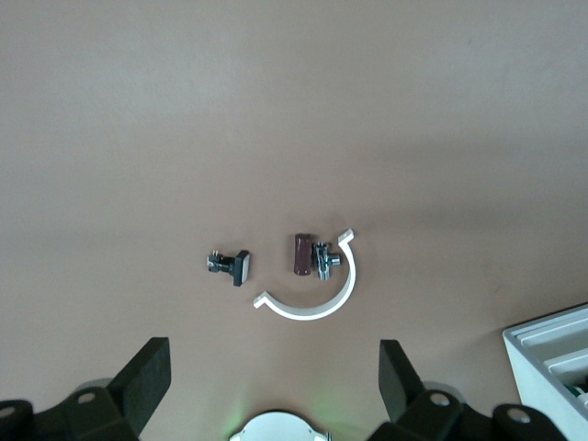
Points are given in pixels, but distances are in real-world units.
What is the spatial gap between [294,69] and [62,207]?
41.4 centimetres

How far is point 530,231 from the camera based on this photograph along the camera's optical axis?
557mm

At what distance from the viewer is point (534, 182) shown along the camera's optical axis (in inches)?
20.95

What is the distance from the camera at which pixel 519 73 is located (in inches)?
19.12

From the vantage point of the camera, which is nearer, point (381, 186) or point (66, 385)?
point (381, 186)

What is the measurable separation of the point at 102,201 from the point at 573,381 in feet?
2.505

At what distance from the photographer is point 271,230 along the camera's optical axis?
56.1 centimetres

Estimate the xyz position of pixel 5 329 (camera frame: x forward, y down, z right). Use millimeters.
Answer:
(624, 185, -514)

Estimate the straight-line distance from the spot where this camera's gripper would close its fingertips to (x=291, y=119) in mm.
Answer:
406

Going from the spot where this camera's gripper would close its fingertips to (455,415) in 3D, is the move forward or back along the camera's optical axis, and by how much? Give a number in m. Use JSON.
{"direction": "back", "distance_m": 0.066}

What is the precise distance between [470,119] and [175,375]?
0.652 meters

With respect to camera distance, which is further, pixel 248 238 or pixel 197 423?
pixel 197 423

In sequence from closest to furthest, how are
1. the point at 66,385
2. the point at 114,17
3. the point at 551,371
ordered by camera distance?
the point at 114,17
the point at 551,371
the point at 66,385

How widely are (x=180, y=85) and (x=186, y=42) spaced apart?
5.7cm

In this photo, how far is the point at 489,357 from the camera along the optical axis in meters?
0.630

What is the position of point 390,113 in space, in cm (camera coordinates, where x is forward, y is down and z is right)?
(50.5, -15.8, 13.2)

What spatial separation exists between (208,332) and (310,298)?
0.192m

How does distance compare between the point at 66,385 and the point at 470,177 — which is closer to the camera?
the point at 470,177

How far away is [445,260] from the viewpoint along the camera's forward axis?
57.2cm

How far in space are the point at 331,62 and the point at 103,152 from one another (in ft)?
1.171

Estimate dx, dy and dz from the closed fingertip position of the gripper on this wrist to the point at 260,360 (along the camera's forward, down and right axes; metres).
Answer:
(0.473, 0.182, -0.055)

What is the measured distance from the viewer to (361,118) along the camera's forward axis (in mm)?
508

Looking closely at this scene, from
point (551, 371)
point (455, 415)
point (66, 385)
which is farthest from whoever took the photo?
point (66, 385)

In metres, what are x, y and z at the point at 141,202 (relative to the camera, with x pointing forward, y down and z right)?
(0.551, -0.034, -0.242)

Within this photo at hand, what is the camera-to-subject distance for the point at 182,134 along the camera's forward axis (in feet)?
1.701

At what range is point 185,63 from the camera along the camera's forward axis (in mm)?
489

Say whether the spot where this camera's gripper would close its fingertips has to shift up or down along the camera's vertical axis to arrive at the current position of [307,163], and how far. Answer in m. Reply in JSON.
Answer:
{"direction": "up", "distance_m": 0.153}
